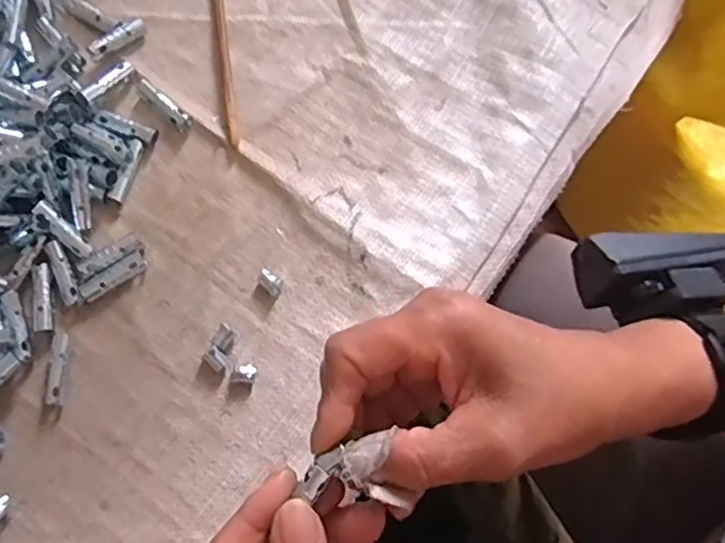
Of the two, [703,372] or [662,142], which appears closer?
[703,372]

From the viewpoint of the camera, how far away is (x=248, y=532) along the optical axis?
0.827 ft

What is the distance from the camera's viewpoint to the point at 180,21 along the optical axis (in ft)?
1.296

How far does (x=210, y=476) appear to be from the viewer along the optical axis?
0.331 meters

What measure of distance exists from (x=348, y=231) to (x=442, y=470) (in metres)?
0.164

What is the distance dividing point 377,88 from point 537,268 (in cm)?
15.7

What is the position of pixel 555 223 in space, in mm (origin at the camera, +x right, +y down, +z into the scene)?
(242, -63, 892)

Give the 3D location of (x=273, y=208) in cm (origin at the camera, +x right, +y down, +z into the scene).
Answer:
(-5.5, -3.7, 37.3)

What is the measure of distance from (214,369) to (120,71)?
187 millimetres

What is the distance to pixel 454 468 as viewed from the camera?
9.32 inches

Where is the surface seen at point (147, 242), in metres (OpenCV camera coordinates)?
(-0.126, -0.017, 0.358)

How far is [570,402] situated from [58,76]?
32.9 centimetres

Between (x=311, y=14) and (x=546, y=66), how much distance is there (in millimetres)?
145

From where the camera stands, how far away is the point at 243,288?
0.360 m

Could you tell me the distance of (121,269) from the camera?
13.50 inches

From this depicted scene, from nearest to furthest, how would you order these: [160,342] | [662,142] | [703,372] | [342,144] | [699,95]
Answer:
[703,372], [160,342], [342,144], [699,95], [662,142]

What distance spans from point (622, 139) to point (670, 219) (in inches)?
4.89

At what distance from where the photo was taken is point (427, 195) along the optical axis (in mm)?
383

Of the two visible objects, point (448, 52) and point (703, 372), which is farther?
point (448, 52)

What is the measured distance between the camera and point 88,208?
0.347 metres

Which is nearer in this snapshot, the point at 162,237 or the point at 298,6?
the point at 162,237

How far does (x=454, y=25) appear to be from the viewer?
41.2 centimetres

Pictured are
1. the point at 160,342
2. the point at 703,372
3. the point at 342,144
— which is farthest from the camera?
the point at 342,144
